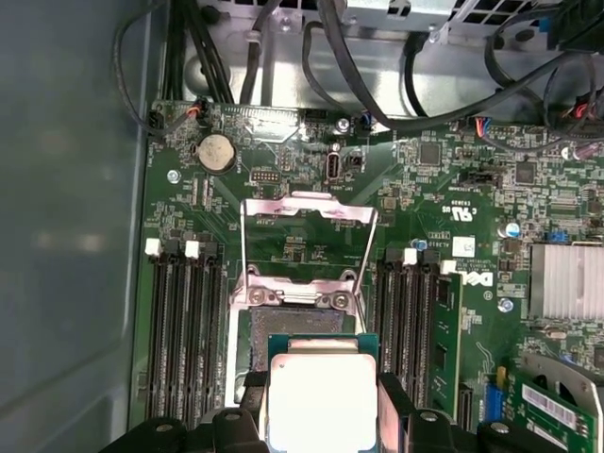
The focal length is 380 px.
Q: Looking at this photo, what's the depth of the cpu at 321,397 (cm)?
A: 14.1
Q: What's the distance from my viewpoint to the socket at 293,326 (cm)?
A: 20.6
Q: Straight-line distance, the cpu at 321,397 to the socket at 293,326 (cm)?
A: 6.7
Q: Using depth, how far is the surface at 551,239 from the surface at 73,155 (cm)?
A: 24.7
